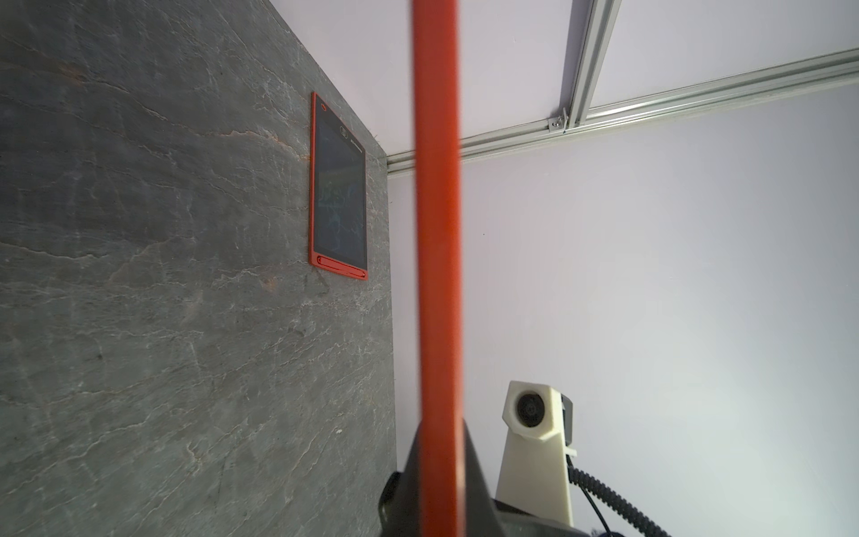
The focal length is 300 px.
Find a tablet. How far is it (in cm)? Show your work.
Position in the image: (338, 157)
Opposite edges: (336, 115), (338, 273)
Apparent size = sqrt((338 - 336)^2 + (273 - 115)^2) = 158 px
Physical size: about 22.3 cm
Distance = focal length * physical size / apparent size = 300 * 22.3 / 158 = 42.3 cm
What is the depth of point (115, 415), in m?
0.18
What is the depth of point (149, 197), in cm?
20.5
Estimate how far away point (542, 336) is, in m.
0.59
